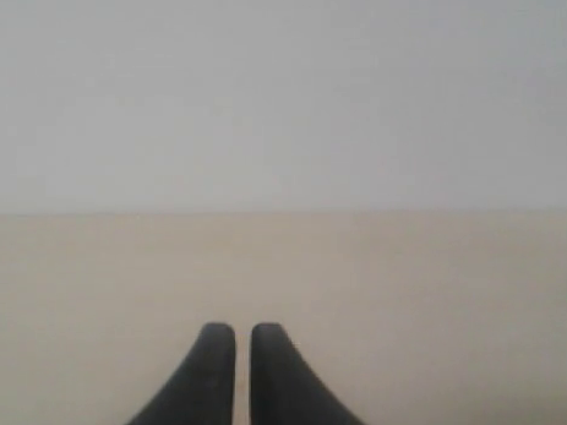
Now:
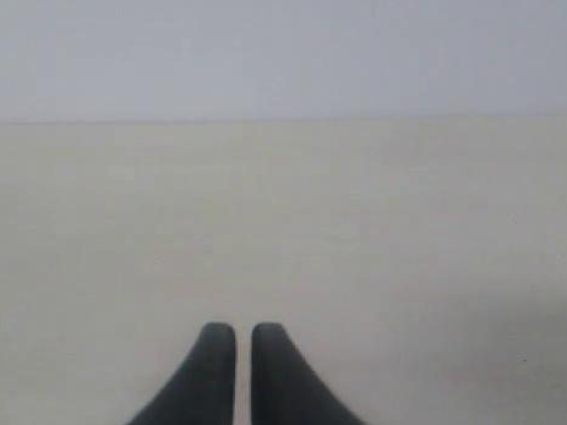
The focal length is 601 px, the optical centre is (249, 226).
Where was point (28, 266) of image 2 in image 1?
[13, 362]
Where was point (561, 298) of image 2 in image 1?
[539, 396]
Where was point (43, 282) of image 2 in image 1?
[27, 379]
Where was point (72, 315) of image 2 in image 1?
[55, 414]
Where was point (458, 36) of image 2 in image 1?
[431, 138]
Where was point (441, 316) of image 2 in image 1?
[423, 415]
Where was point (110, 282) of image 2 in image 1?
[95, 379]
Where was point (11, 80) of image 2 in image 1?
[5, 175]
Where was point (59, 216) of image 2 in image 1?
[46, 310]
